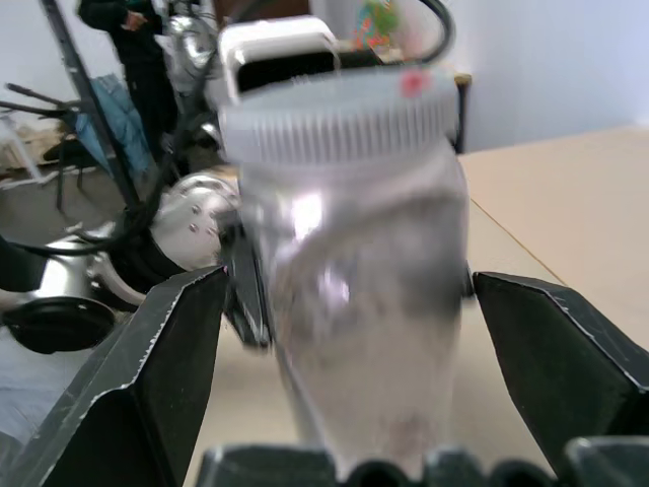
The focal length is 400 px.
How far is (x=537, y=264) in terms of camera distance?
37.4cm

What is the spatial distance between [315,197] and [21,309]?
285 millimetres

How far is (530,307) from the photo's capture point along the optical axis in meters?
0.078

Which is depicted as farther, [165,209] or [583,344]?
[165,209]

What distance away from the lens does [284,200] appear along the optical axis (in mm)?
82

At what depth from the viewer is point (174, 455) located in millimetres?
66

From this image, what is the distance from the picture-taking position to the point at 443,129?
8.1 centimetres

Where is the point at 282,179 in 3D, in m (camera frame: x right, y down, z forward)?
(-0.007, -0.013, 0.079)

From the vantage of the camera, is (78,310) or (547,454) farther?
(78,310)

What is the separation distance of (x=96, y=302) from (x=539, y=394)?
0.281m

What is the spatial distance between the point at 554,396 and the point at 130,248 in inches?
9.65

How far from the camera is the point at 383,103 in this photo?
0.231 ft

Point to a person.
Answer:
(133, 42)

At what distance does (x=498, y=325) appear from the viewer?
0.294ft

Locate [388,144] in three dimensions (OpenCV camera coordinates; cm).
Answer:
(1.3, -1.8, 7.4)

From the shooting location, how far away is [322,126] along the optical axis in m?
0.070

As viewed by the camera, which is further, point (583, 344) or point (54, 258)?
point (54, 258)

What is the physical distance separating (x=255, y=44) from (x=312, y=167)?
0.276 ft
